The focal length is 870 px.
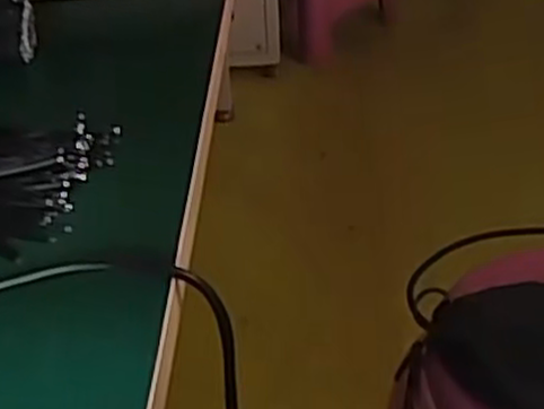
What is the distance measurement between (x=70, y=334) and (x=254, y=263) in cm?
106.1

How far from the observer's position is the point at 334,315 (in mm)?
1488

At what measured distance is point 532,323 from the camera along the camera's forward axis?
2.254 ft

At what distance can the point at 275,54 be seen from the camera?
199.0 centimetres

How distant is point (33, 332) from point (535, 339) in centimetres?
44.3

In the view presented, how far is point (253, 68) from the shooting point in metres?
1.98

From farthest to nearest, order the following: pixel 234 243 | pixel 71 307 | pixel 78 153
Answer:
pixel 234 243 → pixel 78 153 → pixel 71 307

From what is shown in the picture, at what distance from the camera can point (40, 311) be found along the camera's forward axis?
1.177ft

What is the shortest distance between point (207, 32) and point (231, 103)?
1.24m

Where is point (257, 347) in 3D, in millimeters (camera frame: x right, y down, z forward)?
(-23, 236, 1428)

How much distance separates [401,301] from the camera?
1527 millimetres

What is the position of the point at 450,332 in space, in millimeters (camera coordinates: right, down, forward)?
(140, 101, 688)

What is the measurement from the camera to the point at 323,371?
1476mm

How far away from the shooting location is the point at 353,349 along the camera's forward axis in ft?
4.92

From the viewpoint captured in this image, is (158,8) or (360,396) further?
(360,396)

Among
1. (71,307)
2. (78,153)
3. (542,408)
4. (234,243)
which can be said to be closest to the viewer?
(71,307)

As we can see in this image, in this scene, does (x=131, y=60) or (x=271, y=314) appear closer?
(x=131, y=60)

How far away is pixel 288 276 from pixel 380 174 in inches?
26.15

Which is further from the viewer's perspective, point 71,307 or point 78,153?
point 78,153

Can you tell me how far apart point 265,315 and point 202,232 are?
187 mm

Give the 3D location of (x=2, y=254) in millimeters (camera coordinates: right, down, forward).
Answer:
(-127, 24, 401)

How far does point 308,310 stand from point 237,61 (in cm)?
70.3

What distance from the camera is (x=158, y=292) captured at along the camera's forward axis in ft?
1.22
